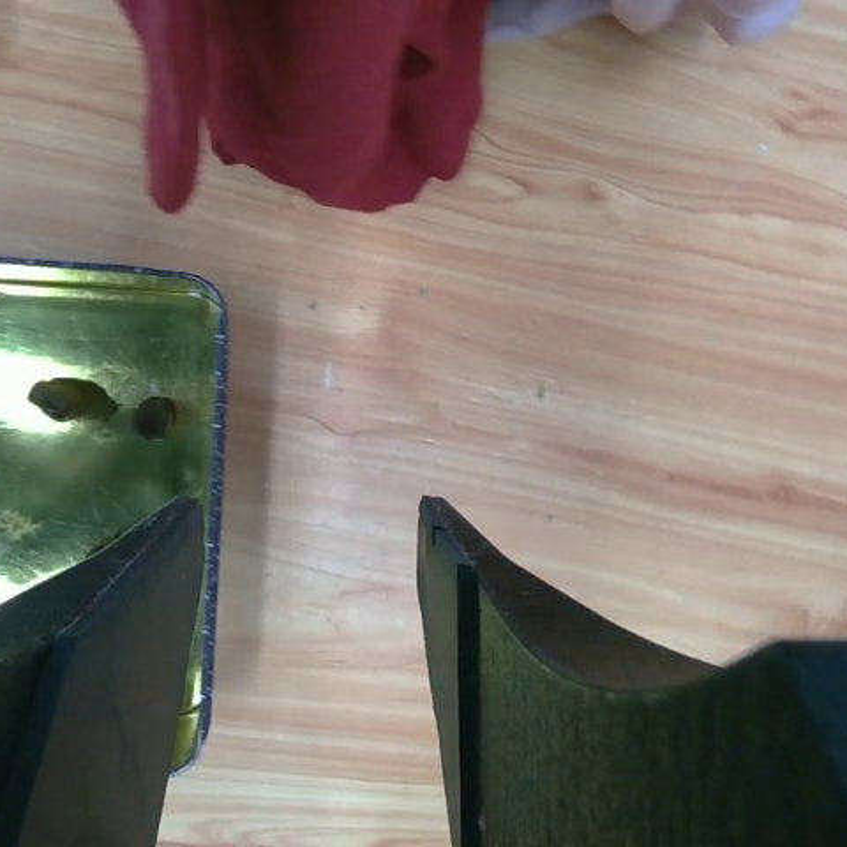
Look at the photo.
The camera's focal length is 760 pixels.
What's the forward offset of the red garment seen at 304,89 from the fingertips along the tool axis?
[A] 173mm [B] 51mm [C] 94mm
C
